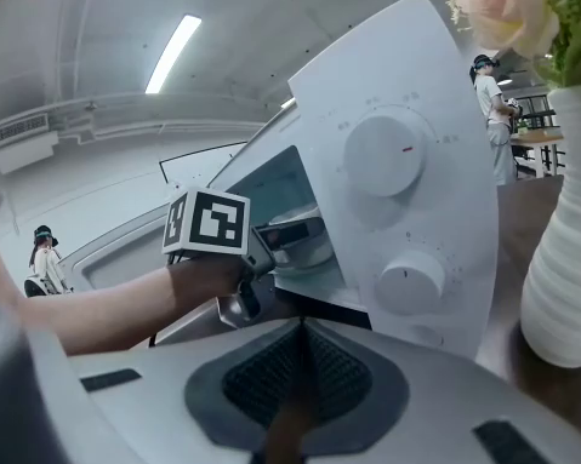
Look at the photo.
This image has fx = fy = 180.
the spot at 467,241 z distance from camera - 0.07m
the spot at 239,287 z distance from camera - 0.20m
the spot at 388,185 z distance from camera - 0.08m
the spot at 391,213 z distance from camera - 0.09m
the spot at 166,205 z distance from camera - 0.34m
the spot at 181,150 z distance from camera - 3.18m
